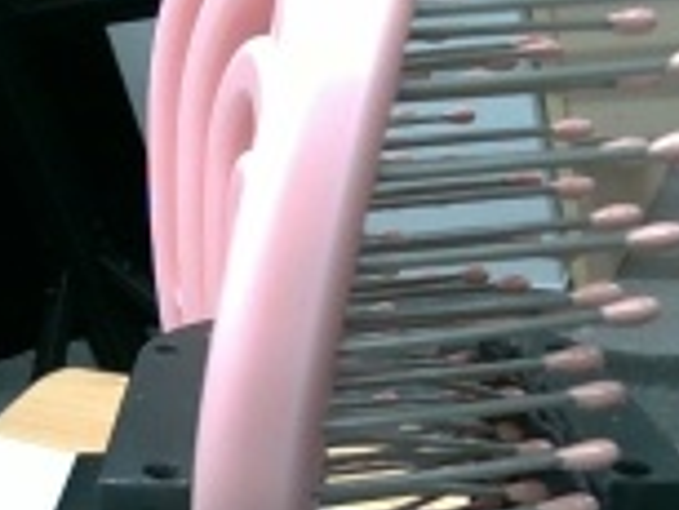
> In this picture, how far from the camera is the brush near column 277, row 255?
Around 0.06m
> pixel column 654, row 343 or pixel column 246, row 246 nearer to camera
Pixel column 246, row 246
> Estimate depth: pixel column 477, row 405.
Around 0.08m
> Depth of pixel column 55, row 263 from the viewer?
Around 1.65m
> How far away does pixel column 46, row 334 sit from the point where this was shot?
Around 1.65m
